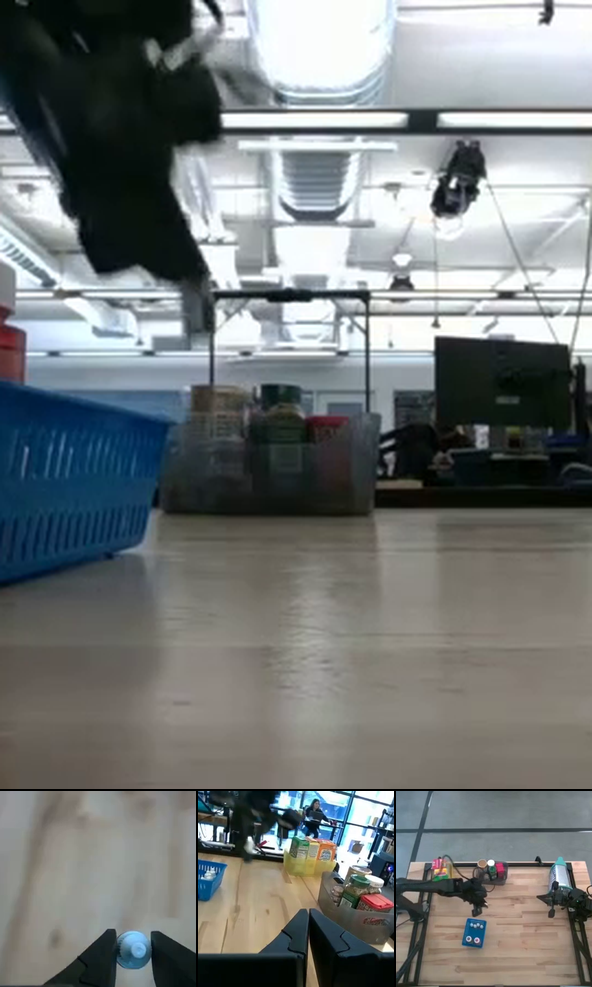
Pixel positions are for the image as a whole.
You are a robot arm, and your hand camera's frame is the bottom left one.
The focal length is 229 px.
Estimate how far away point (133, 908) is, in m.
0.247
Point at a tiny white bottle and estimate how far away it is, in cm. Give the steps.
Position in the image: (131, 951)
Edges: (134, 931), (134, 969)
Size in the image = 969 − 931 = 38 px
Physical size ≈ 1.6 cm
Depth = focal length × physical size ÷ size in the image = 229 × 1.6 ÷ 38 = 9.6 cm
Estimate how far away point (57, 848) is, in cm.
25.3
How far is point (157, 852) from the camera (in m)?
0.272
